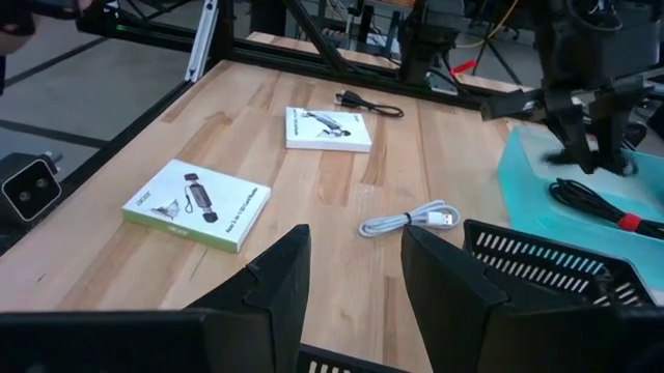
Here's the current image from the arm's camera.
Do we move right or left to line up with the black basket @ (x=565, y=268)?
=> right
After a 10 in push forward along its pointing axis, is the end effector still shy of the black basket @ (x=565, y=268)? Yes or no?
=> no
